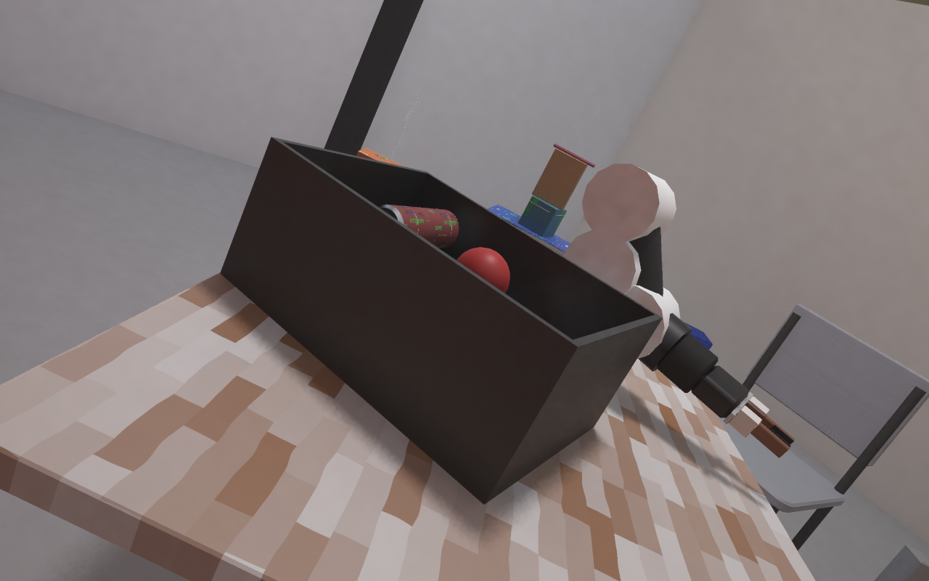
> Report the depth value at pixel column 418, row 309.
58.2 cm
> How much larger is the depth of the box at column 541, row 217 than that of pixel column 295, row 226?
45.1 cm
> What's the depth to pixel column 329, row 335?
63.9 cm
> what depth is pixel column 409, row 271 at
58.6 cm
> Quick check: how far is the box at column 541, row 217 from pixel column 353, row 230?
55.3 cm
